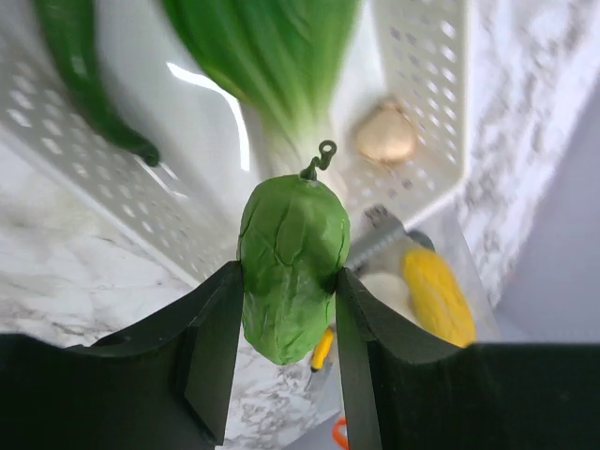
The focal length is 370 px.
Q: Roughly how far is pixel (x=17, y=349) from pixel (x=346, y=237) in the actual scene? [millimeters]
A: Approx. 111 millimeters.
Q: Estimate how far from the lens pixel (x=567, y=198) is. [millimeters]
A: Approx. 589 millimeters.
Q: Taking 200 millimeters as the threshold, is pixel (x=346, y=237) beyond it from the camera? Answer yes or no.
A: No.
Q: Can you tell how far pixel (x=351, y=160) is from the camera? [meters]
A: Approx. 0.331 meters.
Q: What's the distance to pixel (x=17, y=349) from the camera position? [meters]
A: Approx. 0.035 meters.
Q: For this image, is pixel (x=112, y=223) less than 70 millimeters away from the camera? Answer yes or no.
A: No.
